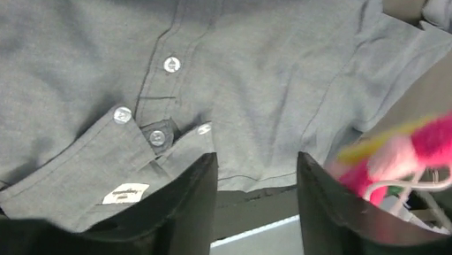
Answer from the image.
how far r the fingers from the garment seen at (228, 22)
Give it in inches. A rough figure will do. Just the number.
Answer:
5
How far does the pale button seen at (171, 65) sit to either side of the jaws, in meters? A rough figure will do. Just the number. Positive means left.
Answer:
0.06
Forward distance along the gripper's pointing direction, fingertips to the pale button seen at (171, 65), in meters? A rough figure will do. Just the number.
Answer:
0.11
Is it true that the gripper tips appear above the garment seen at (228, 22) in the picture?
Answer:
no
